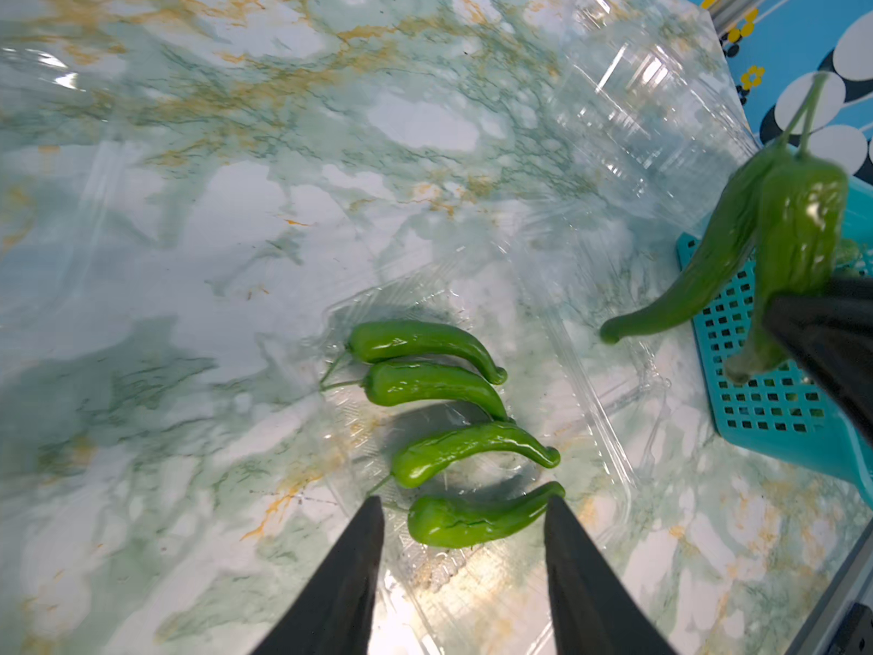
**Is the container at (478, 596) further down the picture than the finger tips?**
yes

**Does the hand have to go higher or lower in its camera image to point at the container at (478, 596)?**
down

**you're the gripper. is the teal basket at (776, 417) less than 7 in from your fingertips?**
no

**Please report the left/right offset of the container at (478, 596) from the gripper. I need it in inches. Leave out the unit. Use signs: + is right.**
0.5

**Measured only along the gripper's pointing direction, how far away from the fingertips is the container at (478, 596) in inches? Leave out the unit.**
2.2

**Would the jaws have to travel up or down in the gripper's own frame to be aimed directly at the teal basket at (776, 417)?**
down

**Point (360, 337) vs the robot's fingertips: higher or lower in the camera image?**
higher

